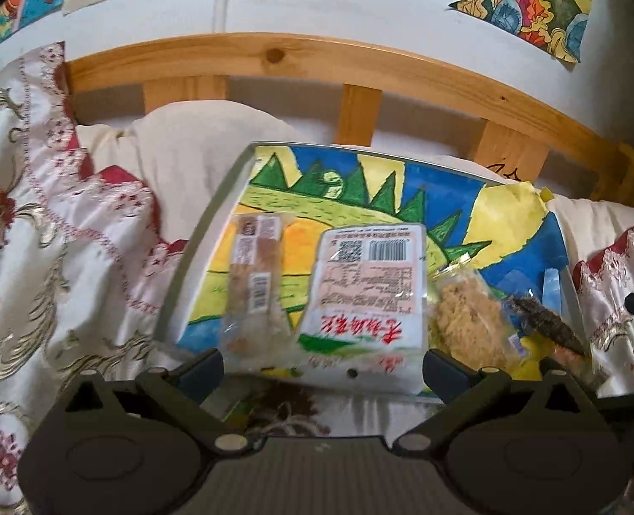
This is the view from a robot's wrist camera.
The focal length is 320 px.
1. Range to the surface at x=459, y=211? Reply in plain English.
Looking through the camera, the surface at x=459, y=211 is about 319 mm away.
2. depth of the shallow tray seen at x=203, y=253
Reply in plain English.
The distance from the camera to the shallow tray seen at x=203, y=253 is 265 mm.
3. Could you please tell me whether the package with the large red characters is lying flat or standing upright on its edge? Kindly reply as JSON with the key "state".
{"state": "lying flat"}
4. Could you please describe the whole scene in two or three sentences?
A tray with a colourful painted picture in blue, yellow and green holds several plastic packages, some of which have barcode labels. It rests on fabric in front of a curved wooden headboard, with patterned red and white fabric at the sides. The black fingers of a gripper are visible at the bottom of the photo.
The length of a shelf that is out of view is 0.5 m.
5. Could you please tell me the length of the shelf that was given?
It is 0.5 m.
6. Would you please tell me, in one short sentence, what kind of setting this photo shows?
It appears to be a bed with a curved wooden headboard and patterned fabric.
